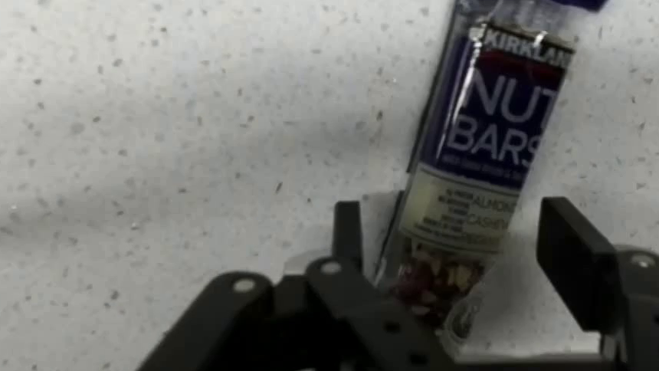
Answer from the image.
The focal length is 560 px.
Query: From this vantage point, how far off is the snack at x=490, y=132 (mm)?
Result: 166
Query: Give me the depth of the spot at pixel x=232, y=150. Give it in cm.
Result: 17.7
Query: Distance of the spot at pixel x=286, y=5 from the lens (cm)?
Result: 16.6
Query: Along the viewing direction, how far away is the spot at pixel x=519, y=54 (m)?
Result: 0.160
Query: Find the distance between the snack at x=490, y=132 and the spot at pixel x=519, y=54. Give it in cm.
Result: 2.4
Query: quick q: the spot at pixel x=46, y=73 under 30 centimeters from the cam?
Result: Yep
